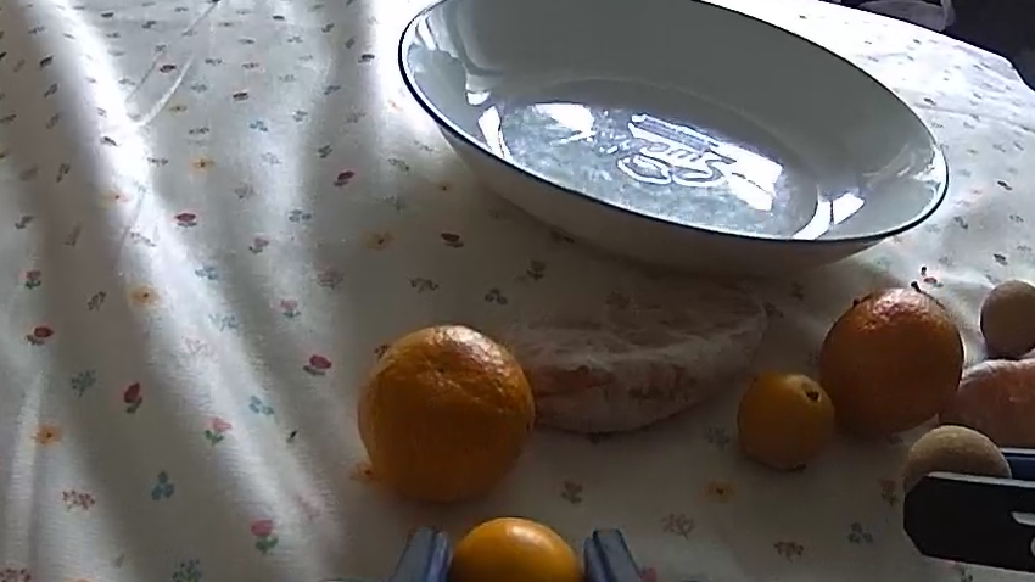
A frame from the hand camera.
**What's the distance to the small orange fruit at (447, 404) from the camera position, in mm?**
The z-distance from the camera to the small orange fruit at (447, 404) is 189 mm.

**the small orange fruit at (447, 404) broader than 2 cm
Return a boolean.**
true

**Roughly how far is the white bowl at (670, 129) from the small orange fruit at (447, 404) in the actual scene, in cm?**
A straight line from the white bowl at (670, 129) to the small orange fruit at (447, 404) would be 20.5 cm long.

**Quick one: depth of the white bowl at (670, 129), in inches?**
The white bowl at (670, 129) lies at roughly 13.9 in from the camera.

